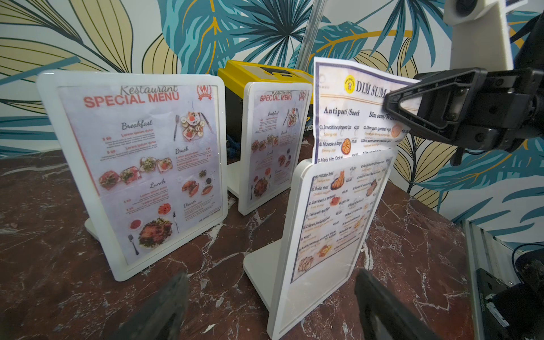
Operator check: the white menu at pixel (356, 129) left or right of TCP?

right

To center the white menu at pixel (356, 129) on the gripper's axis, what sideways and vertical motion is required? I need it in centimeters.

right: 7.6, up: 4.1

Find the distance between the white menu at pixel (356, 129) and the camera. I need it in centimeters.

17.2

